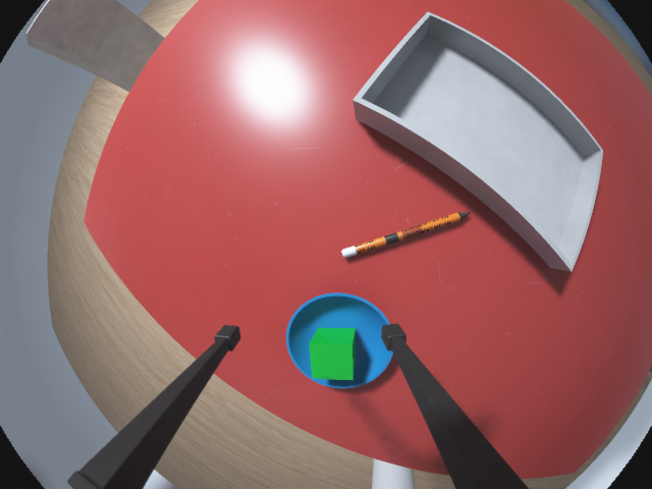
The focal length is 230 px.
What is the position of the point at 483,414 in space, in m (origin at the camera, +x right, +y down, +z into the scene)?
(0.223, 0.240, 0.211)

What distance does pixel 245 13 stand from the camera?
0.257 metres

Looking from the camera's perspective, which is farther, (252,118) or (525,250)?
(252,118)

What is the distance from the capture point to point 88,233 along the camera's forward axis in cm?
141.3

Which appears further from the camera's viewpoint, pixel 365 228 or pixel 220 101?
pixel 220 101

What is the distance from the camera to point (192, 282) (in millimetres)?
281

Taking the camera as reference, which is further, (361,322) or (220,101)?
(220,101)

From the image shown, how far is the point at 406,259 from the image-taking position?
229mm

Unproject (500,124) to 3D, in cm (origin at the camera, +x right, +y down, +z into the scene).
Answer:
(21.0, -14.4, 19.7)

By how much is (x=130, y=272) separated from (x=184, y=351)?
1.197m

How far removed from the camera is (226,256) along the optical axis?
0.878ft

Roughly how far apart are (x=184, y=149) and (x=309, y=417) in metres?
0.421

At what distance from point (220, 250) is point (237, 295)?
61 millimetres

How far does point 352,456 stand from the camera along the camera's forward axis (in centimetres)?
99.5

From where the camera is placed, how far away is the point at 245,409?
110.8 centimetres

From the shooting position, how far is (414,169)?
0.735 feet

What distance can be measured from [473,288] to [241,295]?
269 mm

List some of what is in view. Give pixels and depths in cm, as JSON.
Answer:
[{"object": "bowl", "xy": [340, 317], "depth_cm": 24.0}, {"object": "cube", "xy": [333, 354], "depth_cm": 19.9}, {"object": "pen", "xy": [403, 234], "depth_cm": 22.0}, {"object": "tray", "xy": [489, 132], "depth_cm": 20.1}]
